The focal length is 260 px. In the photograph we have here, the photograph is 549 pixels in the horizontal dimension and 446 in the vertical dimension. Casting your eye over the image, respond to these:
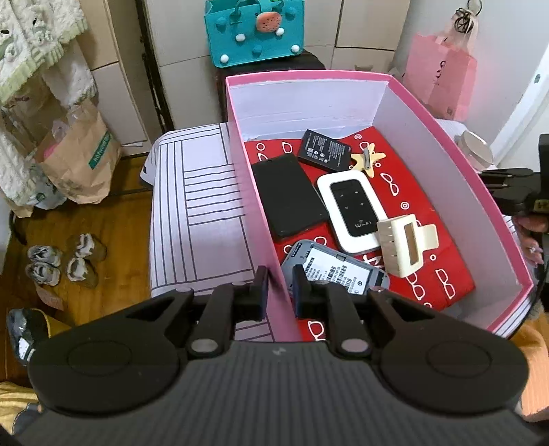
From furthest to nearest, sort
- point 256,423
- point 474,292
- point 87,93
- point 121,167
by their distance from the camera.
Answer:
point 121,167, point 87,93, point 474,292, point 256,423

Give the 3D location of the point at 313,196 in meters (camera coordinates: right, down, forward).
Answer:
(0.040, -0.017, 0.266)

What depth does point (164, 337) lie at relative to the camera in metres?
0.06

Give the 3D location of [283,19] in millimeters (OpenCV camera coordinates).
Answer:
(25, -580, 614)

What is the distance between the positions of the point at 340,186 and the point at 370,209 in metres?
0.04

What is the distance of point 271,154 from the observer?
11.86 inches

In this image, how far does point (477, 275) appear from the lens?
0.637ft

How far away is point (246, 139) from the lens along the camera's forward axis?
1.012 ft

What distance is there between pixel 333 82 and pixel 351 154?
9.7 centimetres

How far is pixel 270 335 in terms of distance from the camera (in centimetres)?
20.5

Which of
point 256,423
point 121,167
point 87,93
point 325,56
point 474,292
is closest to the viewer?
point 256,423

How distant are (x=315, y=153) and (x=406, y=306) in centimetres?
25.8

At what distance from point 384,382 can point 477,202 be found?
228 mm

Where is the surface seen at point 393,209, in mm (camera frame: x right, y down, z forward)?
(133, -4, 269)

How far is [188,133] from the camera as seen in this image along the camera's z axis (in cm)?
34.3

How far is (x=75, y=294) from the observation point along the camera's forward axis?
2.598 ft

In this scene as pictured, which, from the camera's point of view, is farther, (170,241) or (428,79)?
(428,79)

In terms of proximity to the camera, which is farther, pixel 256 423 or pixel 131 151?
pixel 131 151

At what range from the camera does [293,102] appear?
11.09 inches

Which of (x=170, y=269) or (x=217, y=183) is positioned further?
(x=217, y=183)

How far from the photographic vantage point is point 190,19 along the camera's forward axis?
0.65 meters

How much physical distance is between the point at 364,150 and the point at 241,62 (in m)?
0.60

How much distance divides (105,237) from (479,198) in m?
1.20
